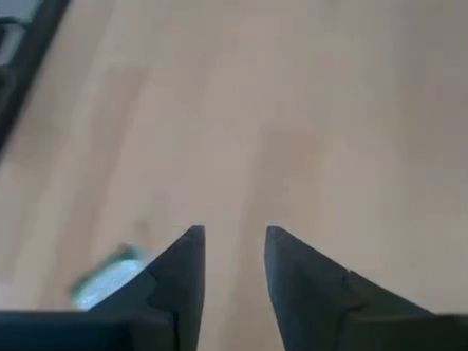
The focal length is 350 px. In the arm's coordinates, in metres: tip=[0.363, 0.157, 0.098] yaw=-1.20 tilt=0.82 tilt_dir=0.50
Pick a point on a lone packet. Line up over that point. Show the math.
Lone packet: at (106, 277)
Going straight down, the gripper lands at: (245, 296)
Gap right in the picture ≈ -0.082 m
Gap up in the picture ≈ 0.010 m
Picture right, in the arm's axes = (cos(yaw), sin(yaw)) = (cos(-1.20), sin(-1.20)) = (0.362, -0.932)
Picture up, in the arm's axes = (-sin(yaw), cos(yaw)) = (0.932, 0.362)
Move = gap right × picture right + gap up × picture up = -0.082 × (0.362, -0.932) + 0.010 × (0.932, 0.362) = (-0.020, 0.080) m
Goal = tip + move = (0.363, 0.157) + (-0.020, 0.080) = (0.343, 0.237) m
Distance to move = √((-0.020)² + 0.080²) = 0.082 m
Lined up before moving (within 0.02 m)? 0.082 ≥ 0.02, so no
